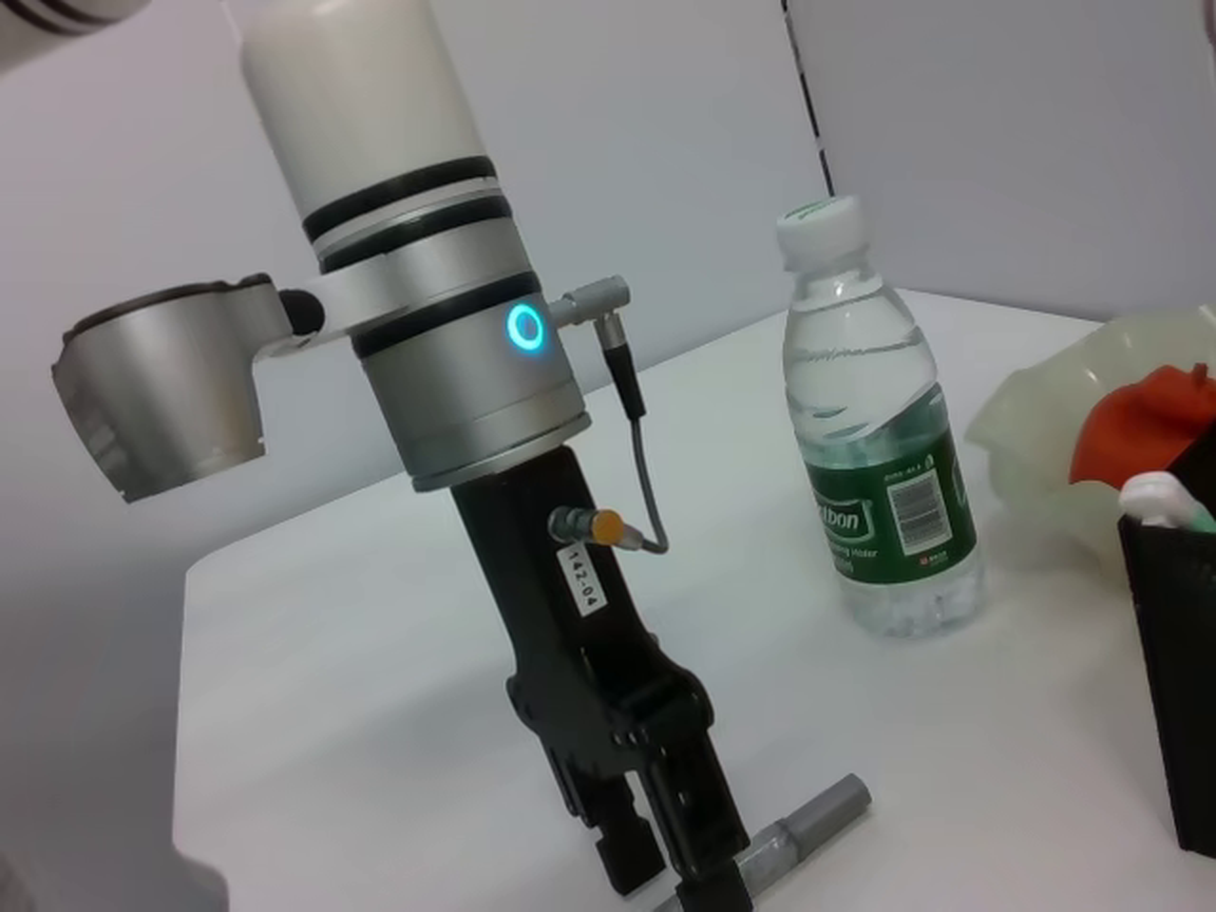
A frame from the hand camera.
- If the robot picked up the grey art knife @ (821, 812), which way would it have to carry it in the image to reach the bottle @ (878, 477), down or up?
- up
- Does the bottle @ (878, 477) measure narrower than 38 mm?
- no
